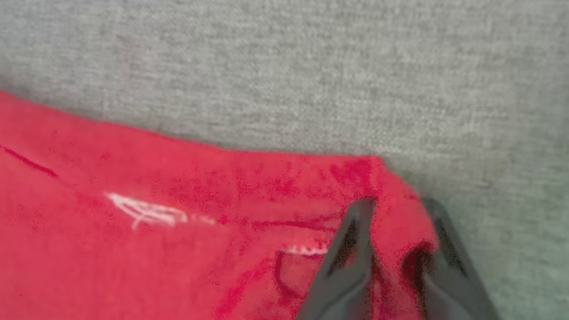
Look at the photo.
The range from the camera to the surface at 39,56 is 135 mm.
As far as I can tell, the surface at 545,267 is 79 mm from the camera.
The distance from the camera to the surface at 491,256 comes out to 83 mm.
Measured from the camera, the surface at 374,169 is 92 mm away.
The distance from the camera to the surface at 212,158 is 106 mm.
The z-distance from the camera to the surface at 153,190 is 111 mm.
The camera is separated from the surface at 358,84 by 97 mm.
